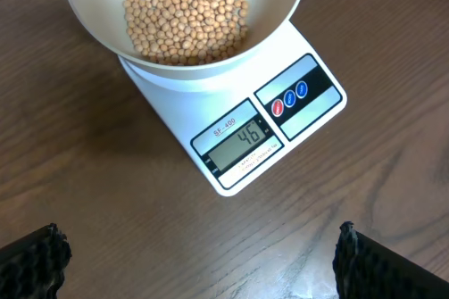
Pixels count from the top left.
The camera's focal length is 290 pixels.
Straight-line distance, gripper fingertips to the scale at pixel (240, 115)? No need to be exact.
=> 7 in
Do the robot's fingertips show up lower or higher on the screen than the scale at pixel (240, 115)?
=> lower
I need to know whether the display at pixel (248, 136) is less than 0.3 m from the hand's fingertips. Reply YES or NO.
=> YES
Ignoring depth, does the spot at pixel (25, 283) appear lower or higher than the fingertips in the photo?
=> lower
